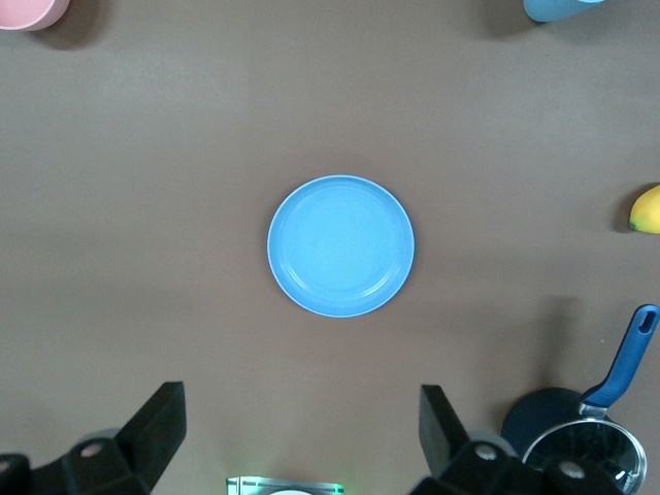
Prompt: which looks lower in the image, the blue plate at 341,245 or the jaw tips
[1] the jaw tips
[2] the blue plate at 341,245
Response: 1

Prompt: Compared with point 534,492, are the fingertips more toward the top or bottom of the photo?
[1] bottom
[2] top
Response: 2

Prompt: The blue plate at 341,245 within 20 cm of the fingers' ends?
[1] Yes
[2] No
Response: 2

